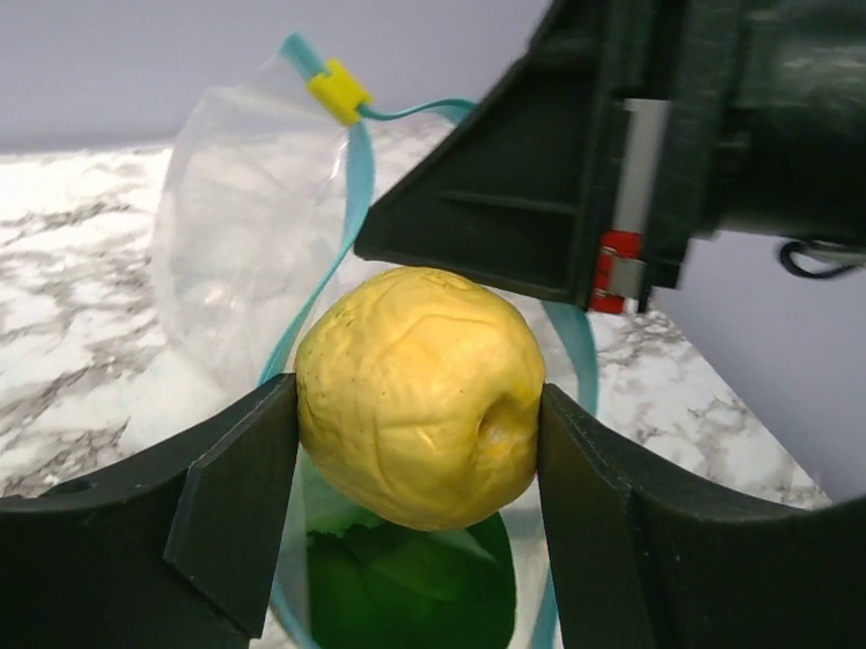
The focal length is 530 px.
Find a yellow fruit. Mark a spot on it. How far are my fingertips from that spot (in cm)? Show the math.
Where the fingertips would meet: at (413, 397), depth ≈ 14.9 cm
Yellow fruit: at (420, 371), depth ≈ 12.0 cm
Forward = object depth - fingertip depth = 12.0 - 14.9 = -2.9 cm
Right of the fingertips ≈ 0.3 cm
Down from the fingertips ≈ -1.0 cm
Total distance = sqrt(forward^2 + right^2 + down^2) = sqrt((-2.9)^2 + 0.3^2 + (-1.0)^2) = 3.1 cm
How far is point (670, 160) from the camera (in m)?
0.11
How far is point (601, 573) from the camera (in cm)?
8.5
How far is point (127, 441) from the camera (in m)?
0.37
